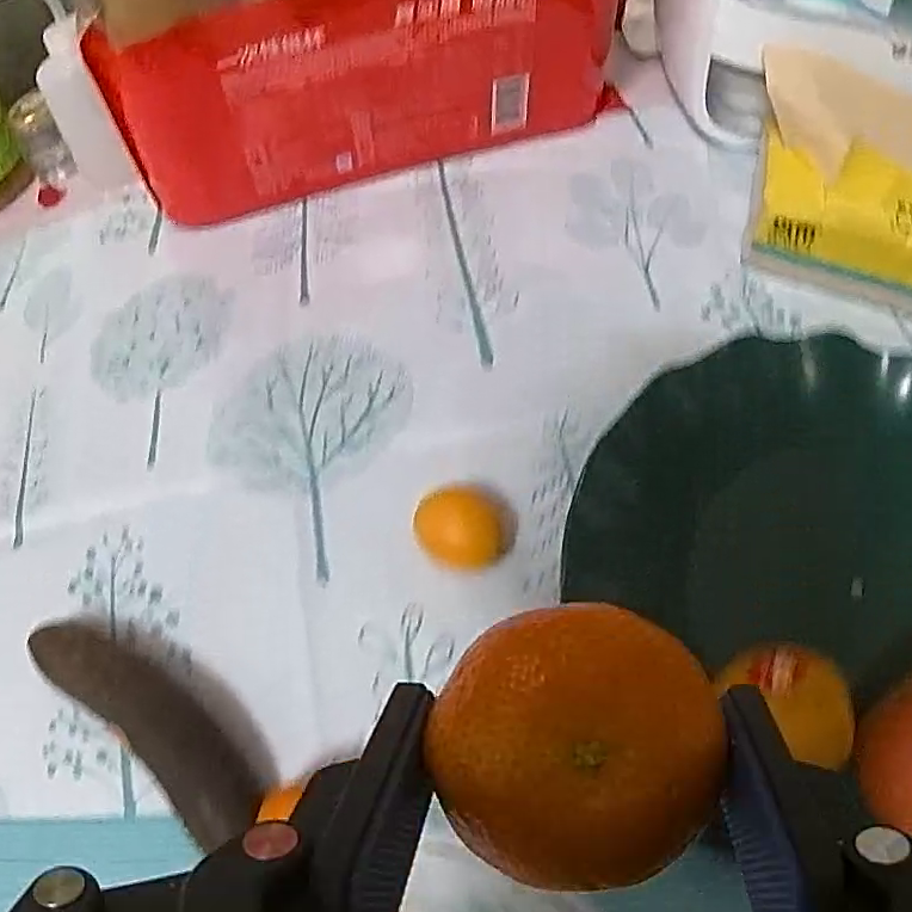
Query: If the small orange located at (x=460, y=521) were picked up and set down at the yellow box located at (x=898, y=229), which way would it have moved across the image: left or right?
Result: right
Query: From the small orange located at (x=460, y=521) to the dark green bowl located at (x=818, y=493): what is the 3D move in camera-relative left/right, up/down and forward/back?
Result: right by 15.0 cm, then up by 1.2 cm, then forward by 3.3 cm
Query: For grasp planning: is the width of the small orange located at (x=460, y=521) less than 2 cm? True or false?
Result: false
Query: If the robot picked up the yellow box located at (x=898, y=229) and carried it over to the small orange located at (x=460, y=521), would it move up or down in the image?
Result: down
